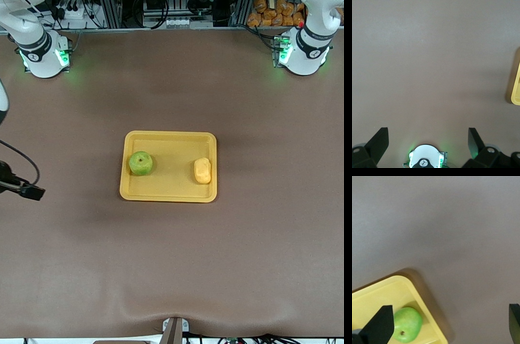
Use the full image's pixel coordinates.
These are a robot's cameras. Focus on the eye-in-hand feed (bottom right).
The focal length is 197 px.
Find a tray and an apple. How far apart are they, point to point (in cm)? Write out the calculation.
Tray: pixel (361, 305), depth ≈ 52.9 cm
Apple: pixel (406, 325), depth ≈ 46.9 cm
Difference in the image plane ≈ 14.2 cm
Depth difference = 52.9 - 46.9 = 6.0 cm
Distance = √(difference in the image plane² + depth difference²) = √(14.2² + 6.0²) = 15.4 cm
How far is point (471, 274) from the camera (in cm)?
50.1
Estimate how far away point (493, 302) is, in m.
0.526
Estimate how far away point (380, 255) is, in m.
0.489
